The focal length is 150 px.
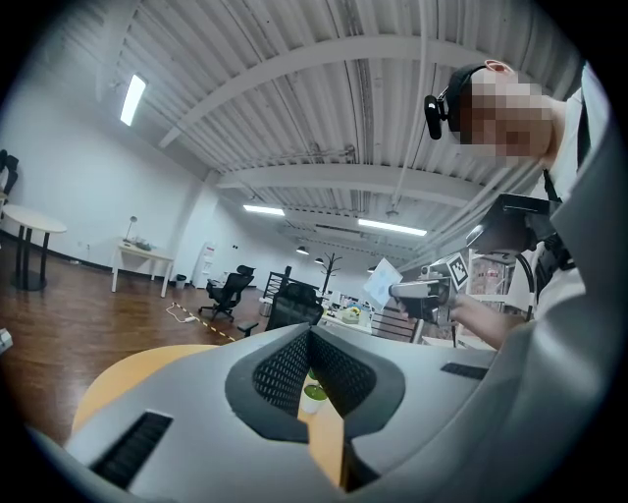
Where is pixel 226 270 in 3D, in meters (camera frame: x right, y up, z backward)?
(-2.753, -0.780, -4.437)

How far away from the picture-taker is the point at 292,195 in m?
3.731

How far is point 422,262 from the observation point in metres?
3.879

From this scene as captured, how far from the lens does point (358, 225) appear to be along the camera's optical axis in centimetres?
387.2

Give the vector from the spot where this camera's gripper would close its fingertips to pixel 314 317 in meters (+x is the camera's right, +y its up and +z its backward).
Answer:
(0.032, -0.636, -1.243)

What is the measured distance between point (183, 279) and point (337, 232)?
4319 mm

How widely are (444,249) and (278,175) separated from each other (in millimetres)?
4072

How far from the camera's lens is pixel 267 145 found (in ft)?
6.973

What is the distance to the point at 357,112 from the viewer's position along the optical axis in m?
1.252

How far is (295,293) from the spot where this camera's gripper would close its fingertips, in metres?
1.399

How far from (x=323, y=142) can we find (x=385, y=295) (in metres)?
2.245

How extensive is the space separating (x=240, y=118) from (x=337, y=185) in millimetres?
1755

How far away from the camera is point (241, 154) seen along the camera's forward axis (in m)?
2.455

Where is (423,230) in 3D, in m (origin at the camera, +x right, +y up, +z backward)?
(1.969, 0.288, -2.206)

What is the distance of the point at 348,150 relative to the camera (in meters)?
1.837

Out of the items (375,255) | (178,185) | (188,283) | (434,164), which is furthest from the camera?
(375,255)

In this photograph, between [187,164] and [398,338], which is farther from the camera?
[398,338]

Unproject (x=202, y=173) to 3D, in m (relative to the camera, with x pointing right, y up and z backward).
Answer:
(-2.678, 1.830, -2.982)

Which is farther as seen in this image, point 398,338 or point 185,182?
point 398,338

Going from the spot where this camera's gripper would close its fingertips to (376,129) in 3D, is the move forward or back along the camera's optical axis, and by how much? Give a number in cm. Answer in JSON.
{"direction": "forward", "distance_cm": 128.4}

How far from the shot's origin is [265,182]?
8.581ft

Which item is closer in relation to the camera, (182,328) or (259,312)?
(182,328)

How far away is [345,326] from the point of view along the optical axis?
6.083ft

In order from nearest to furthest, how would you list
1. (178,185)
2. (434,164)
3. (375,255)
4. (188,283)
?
(434,164)
(178,185)
(188,283)
(375,255)

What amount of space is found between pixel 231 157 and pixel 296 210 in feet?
7.816

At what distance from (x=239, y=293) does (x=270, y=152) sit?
8.383 feet

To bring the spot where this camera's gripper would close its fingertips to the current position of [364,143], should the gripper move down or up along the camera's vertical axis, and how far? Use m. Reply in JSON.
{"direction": "up", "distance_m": 1.423}
